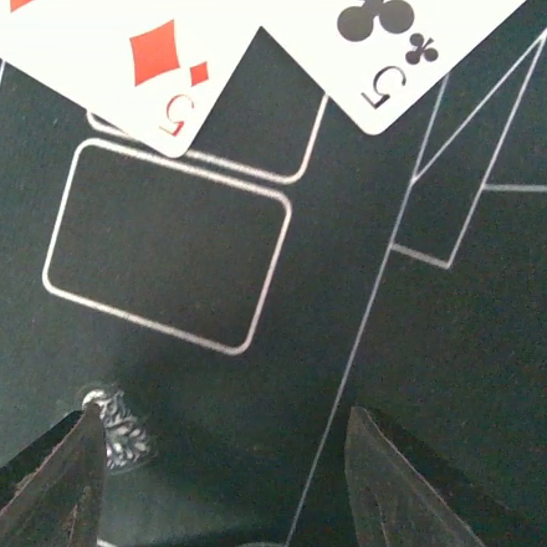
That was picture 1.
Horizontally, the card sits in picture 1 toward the right.
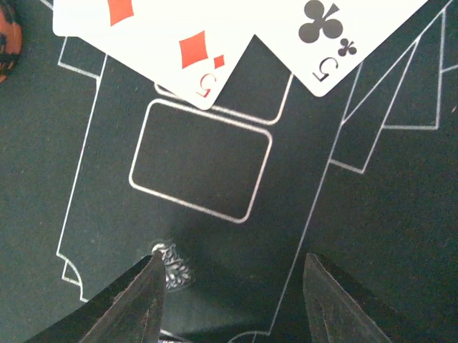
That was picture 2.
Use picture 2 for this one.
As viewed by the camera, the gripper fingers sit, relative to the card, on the left.
